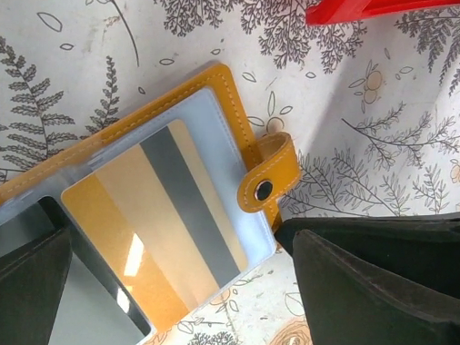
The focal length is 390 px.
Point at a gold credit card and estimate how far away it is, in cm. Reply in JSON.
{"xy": [145, 207], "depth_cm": 15.4}
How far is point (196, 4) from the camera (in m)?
0.146
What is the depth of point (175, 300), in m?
0.176
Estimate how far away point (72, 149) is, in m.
0.146
